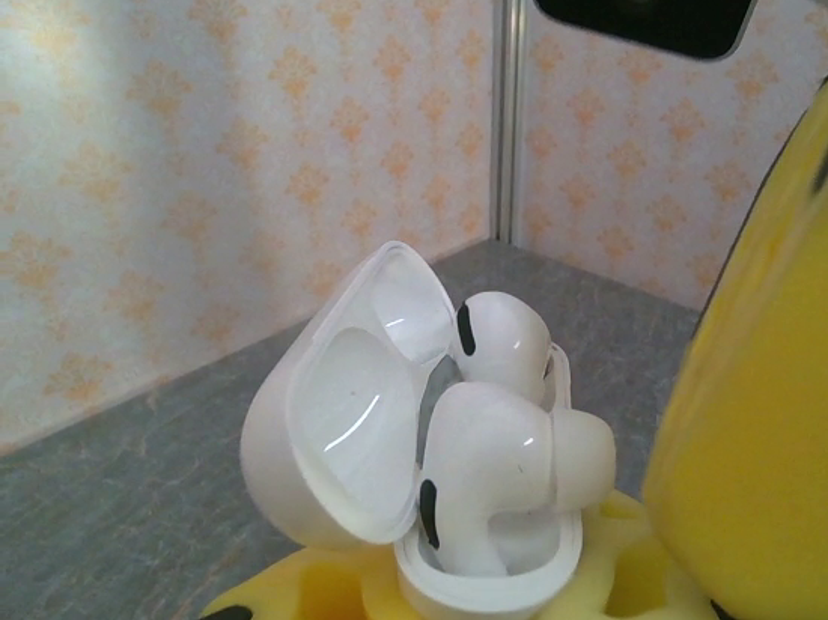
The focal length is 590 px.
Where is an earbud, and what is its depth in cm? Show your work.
Location: (500, 453)
Opposite edges: (423, 472), (607, 494)
Size in pixels = sqrt((607 - 423)**2 + (494 - 472)**2) = 185 px
True size ~ 2.1 cm
Depth = focal length * true size / size in pixels = 590 * 2.1 / 185 = 6.7 cm
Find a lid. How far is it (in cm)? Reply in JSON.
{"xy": [328, 438], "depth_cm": 6.0}
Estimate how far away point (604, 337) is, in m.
0.71
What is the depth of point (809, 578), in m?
0.05
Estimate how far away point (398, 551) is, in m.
0.06
